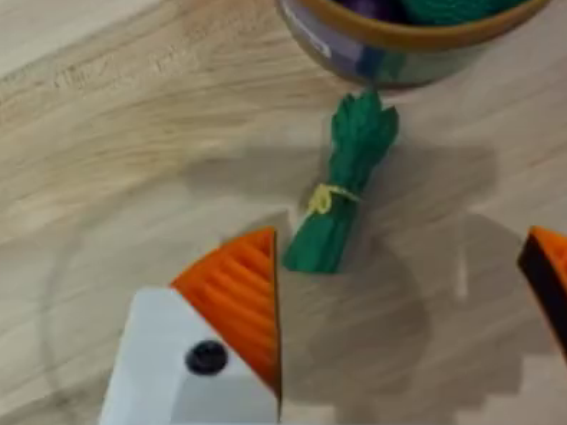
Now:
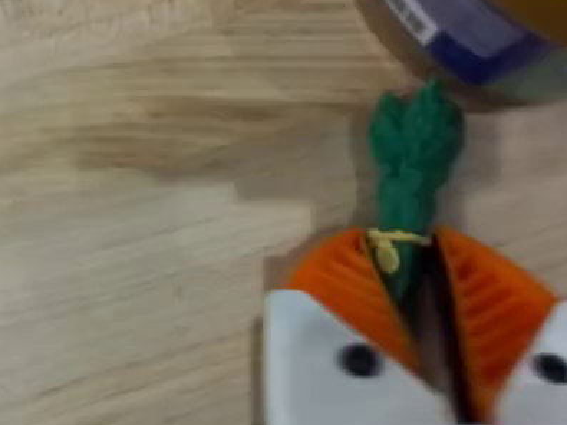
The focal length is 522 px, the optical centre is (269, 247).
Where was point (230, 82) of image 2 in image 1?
[216, 102]
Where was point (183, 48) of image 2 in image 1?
[182, 84]
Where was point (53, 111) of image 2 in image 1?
[104, 139]
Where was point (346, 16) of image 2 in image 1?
[288, 45]
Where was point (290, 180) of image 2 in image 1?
[265, 161]
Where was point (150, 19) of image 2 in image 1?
[158, 69]
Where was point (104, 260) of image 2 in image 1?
[148, 233]
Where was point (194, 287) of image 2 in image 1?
[210, 244]
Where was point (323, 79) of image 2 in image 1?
[278, 90]
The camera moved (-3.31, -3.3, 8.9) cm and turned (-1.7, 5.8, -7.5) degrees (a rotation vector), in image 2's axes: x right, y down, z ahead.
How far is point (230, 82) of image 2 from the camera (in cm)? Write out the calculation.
In image 1: (216, 102)
Lens distortion: small
Corrected for the turn = (216, 102) rotated by (1.7, -5.8, 7.5) degrees = (182, 74)
Disparity in x = 182 - 230 = -48 px
Pixels from centre = 182 - 269 = -87 px
Depth = (focal length * move right - pixels from centre * move ahead) / disparity = (522 * (-3.31) - (-87) * 8.9) / (-48) = (-1727.82 - (-774.3)) / (-48) = -953.52 / (-48) = 19.9 cm
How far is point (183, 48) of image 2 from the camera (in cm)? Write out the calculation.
In image 1: (182, 84)
Lens distortion: small
Corrected for the turn = (182, 84) rotated by (1.7, -5.8, 7.5) degrees = (150, 50)
Disparity in x = 150 - 183 = -33 px
Pixels from centre = 150 - 269 = -119 px
Depth = (focal length * move right - pixels from centre * move ahead) / disparity = (522 * (-3.31) - (-119) * 8.9) / (-33) = (-1727.82 - (-1059.1)) / (-33) = -668.72 / (-33) = 20.3 cm
